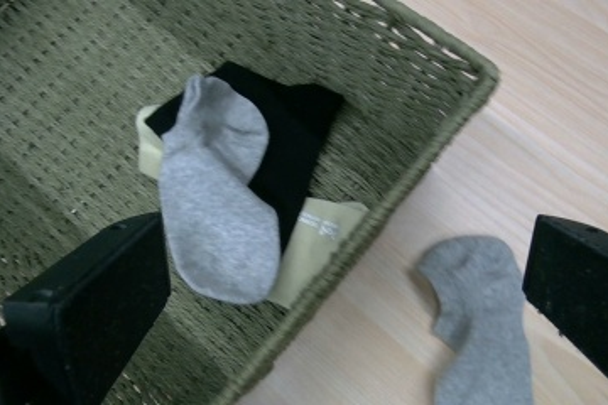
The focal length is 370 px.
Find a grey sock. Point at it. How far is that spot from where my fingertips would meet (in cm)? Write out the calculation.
Where the fingertips would meet: at (342, 223), depth ≈ 11.2 cm
Grey sock: at (470, 267), depth ≈ 23.8 cm
Ahead = object depth - fingertip depth = 23.8 - 11.2 = 12.6 cm
Right of the fingertips ≈ 9.3 cm
Down from the fingertips ≈ 3.6 cm
Straight-line distance = sqrt(ahead^2 + right^2 + down^2) = sqrt(12.6^2 + 9.3^2 + 3.6^2) = 16.1 cm
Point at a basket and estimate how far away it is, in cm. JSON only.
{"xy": [66, 63], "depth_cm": 31.5}
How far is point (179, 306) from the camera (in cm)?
26.5
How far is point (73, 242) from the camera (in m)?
0.281
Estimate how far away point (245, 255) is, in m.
0.229
